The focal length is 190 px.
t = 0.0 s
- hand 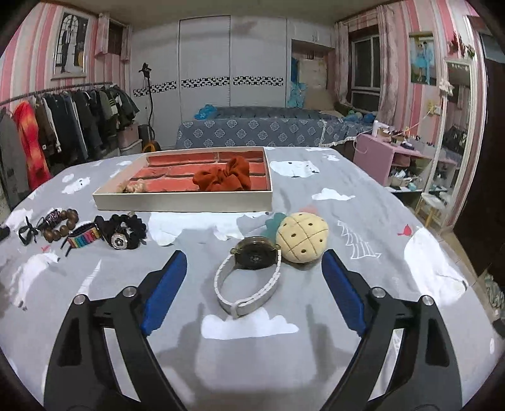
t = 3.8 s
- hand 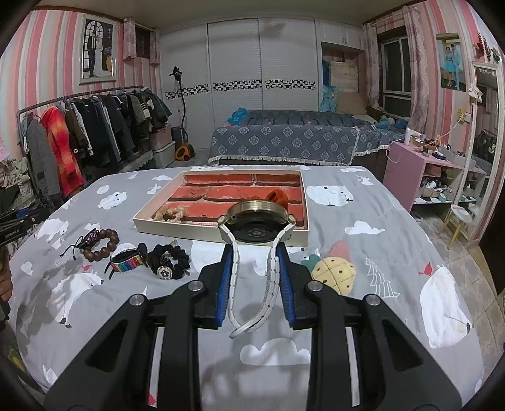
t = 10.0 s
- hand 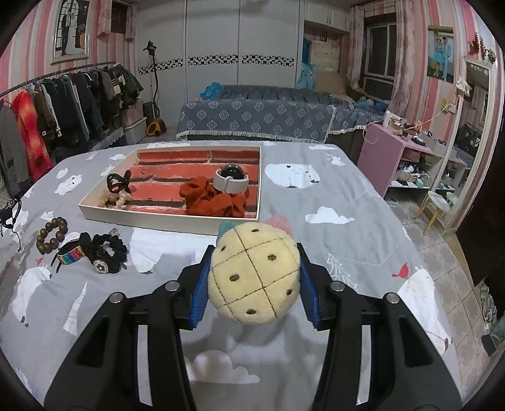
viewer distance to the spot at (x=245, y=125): 148.3 centimetres
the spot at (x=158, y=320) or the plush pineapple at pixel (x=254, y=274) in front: The spot at (x=158, y=320)
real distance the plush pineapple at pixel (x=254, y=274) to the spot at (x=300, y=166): 36.3 centimetres
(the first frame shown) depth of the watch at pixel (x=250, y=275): 18.6 centimetres
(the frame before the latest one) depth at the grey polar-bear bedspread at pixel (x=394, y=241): 26.9 centimetres
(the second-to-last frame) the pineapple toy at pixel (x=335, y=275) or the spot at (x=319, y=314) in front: The spot at (x=319, y=314)
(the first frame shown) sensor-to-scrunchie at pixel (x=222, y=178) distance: 31.4 centimetres
